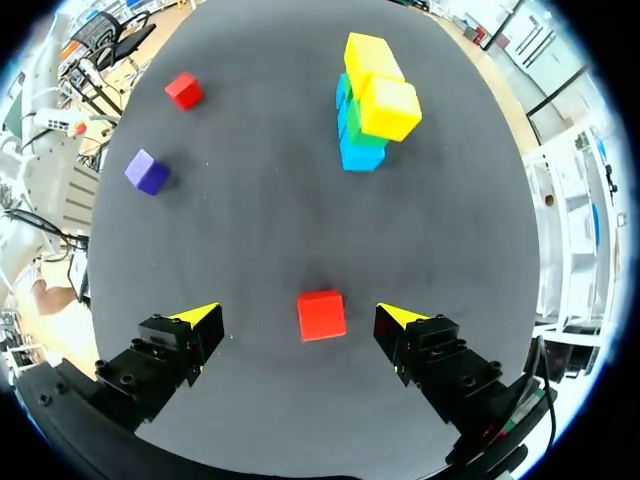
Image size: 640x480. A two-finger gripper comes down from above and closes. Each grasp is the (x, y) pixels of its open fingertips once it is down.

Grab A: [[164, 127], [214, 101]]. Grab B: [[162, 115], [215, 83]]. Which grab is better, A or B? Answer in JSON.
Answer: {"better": "B", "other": "misses"}

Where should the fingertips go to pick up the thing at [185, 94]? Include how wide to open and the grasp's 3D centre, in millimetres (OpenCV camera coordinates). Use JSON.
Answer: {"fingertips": [[164, 109], [211, 86]], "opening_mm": 63, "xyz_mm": [-138, -156, 178]}

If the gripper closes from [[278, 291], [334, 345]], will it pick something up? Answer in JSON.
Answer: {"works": true}

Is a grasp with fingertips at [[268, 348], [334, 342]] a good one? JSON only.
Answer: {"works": false, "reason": "slips"}

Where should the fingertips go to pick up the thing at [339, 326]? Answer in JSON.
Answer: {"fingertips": [[284, 316], [352, 305]]}

